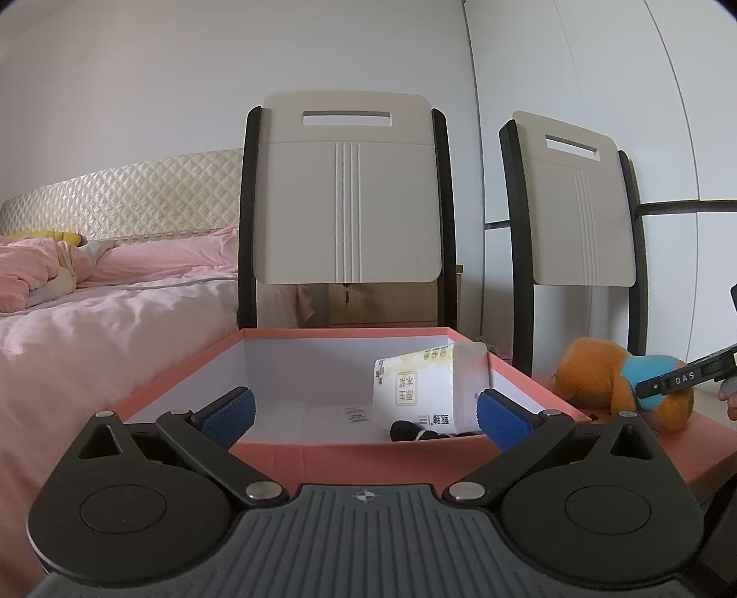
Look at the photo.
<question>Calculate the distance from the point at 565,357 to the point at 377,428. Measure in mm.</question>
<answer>Around 257 mm.</answer>
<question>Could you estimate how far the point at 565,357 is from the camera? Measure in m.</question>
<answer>Around 0.387 m.</answer>
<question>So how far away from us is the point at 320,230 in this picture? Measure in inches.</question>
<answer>Around 19.7 in.</answer>
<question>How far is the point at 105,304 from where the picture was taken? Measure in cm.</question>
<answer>Around 29.7 cm.</answer>
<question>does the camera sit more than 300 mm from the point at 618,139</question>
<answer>Yes.</answer>
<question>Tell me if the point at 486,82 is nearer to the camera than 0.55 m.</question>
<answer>No.</answer>
